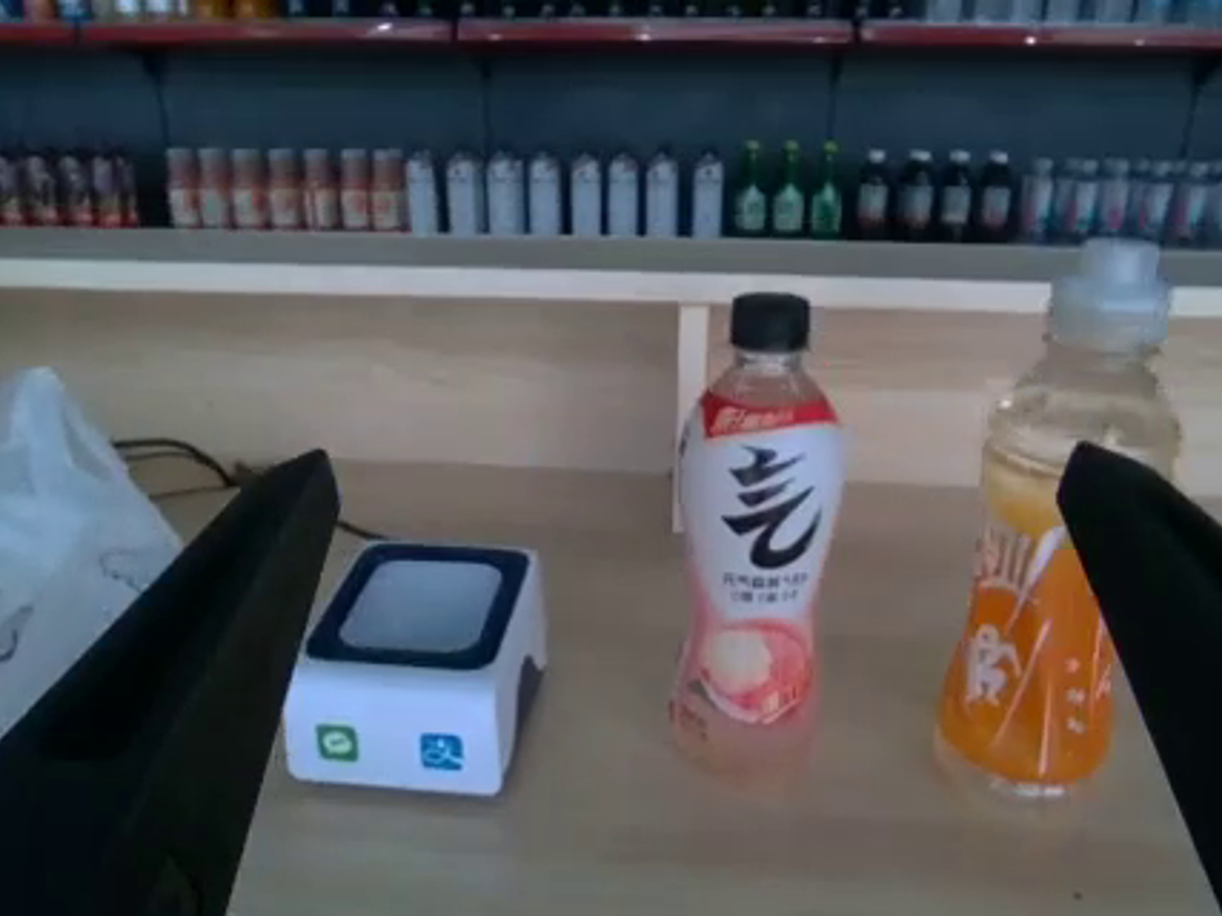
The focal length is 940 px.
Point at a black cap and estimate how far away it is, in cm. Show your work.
Location: (771, 316)
Edges: (731, 322), (808, 322)
Span in pixels = 808 − 731 = 77 px
Physical span ≈ 2.7 cm
Distance from the camera = focal length × physical span ÷ span in pixels = 940 × 2.7 ÷ 77 = 33.0 cm
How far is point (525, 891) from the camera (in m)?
0.36
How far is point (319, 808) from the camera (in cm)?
39.7
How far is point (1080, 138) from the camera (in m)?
2.02
